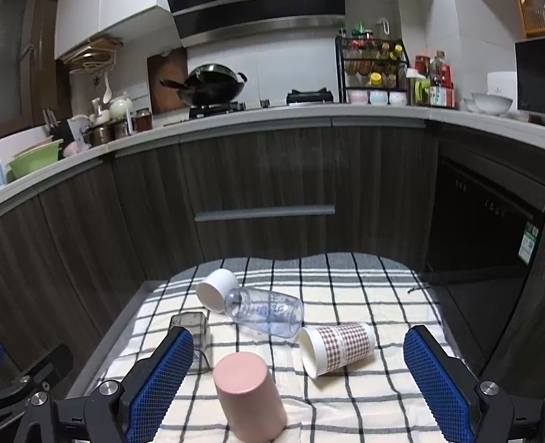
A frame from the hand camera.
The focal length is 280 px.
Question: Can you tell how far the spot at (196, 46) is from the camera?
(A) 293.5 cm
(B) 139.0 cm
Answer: (B)

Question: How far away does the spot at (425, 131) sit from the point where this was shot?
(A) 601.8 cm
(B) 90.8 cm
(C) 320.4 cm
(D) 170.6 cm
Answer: (B)

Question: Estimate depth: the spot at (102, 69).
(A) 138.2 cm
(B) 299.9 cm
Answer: (A)

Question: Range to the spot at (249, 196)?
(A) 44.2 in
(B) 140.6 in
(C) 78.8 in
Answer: (A)

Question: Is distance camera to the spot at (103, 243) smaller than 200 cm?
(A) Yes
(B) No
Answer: (A)

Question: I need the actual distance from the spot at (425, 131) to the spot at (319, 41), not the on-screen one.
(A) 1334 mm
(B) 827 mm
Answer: (B)

